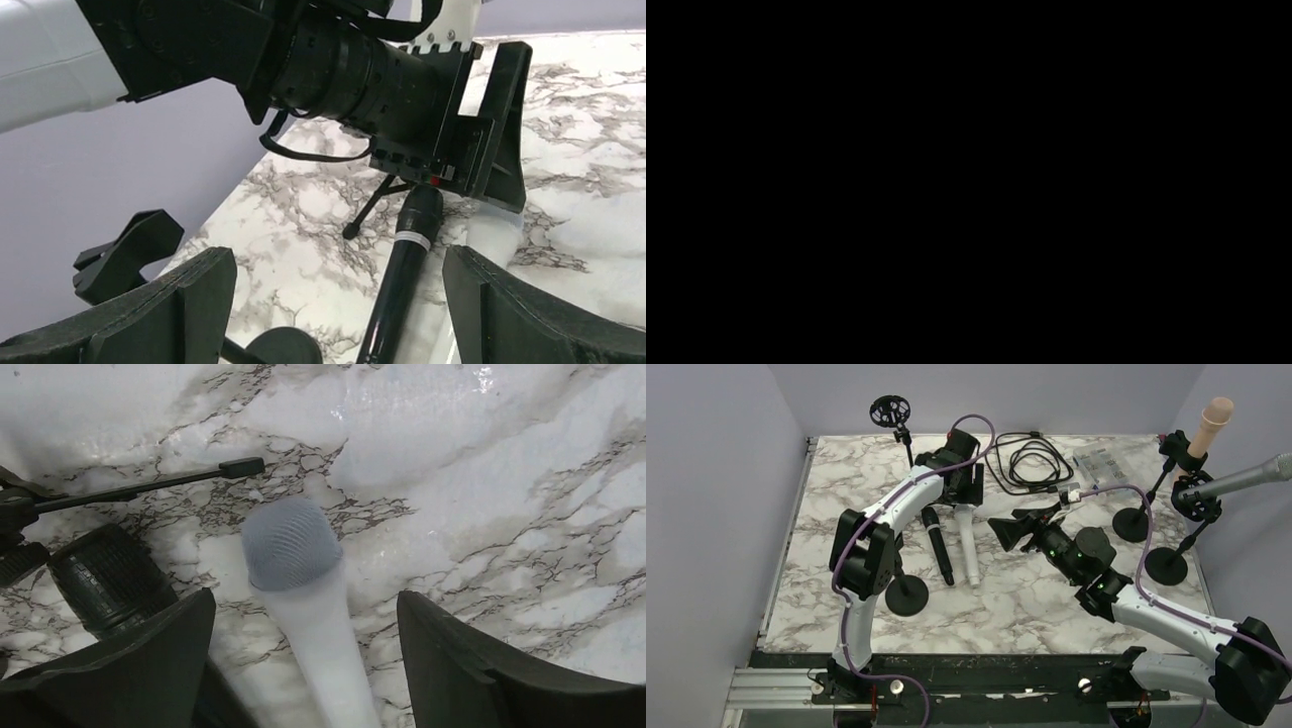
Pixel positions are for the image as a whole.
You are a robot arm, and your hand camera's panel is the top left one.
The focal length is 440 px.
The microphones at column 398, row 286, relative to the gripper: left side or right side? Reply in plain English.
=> The microphones at column 398, row 286? right.
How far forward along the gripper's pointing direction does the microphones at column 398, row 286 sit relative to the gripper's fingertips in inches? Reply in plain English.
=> Estimated 4.8 in.
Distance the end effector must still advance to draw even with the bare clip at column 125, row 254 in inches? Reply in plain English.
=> Something like 3.5 in.
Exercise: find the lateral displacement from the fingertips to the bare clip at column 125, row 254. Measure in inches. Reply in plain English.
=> Roughly 6.2 in left for the bare clip at column 125, row 254.
